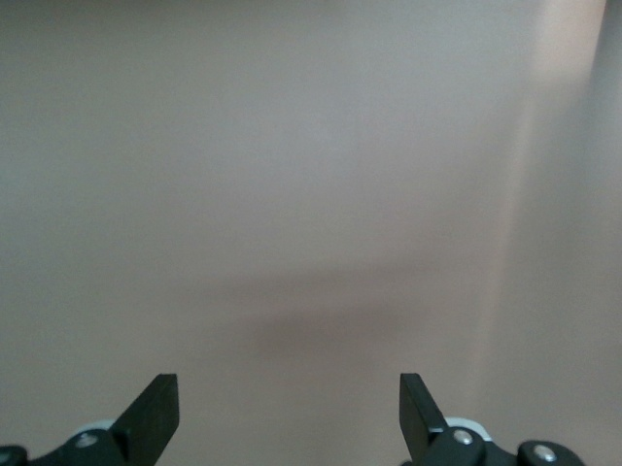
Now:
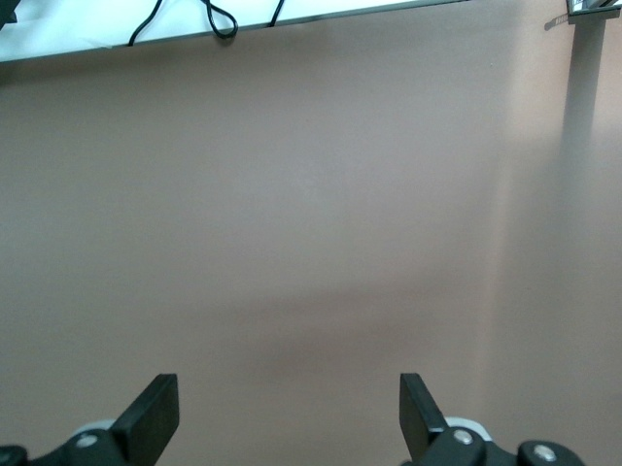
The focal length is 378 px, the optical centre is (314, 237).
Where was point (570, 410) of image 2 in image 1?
[574, 356]
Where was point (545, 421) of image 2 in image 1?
[549, 367]
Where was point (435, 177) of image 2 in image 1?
[453, 113]
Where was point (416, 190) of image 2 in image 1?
[432, 127]
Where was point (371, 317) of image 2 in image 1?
[380, 259]
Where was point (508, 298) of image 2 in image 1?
[521, 243]
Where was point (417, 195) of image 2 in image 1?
[433, 132]
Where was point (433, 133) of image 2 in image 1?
[454, 65]
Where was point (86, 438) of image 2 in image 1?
on the gripper
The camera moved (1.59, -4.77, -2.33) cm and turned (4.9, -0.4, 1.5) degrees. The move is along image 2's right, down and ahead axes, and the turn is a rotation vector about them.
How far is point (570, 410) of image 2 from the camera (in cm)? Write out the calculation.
Same point in image 1: (574, 356)
Lens distortion: small
Corrected for the turn = (574, 356) rotated by (-4.9, 0.4, -1.5) degrees = (590, 386)
Disparity in y = 386 - 410 = -24 px
Pixels from centre = 386 - 237 = 149 px
Depth = (focal length · move down - pixels from centre · move ahead) / disparity = (378 · (-4.77) - 149 · (-2.33)) / (-24) = (-1803.06 - (-347.17)) / (-24) = -1455.89 / (-24) = 60.7 cm
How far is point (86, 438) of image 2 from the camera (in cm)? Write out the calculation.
Same point in image 1: it moves with the camera, so can't triangulate
Depth by eye ≈ 10.4 cm
